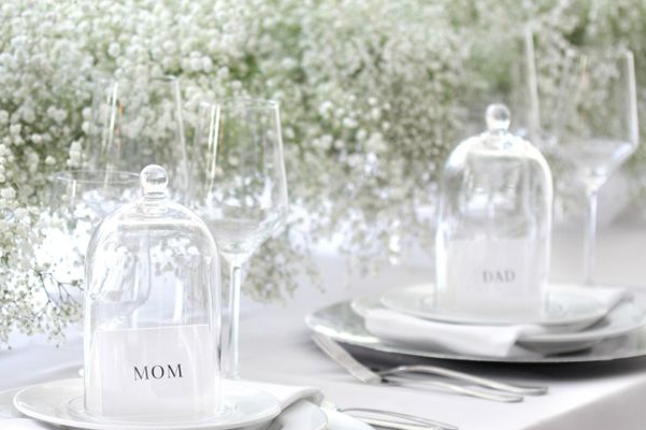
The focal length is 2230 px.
### Can you tell how far the wine glass @ (x=238, y=189) is from the camera? Measure in metres.
It's about 1.85 m away.

### So how far away from us is pixel (x=17, y=70) in this picture? Measure in metres.
Maybe 1.98 m.

### quick q: pixel (x=396, y=349) farther from cam than pixel (x=376, y=168)? Return a boolean.
False

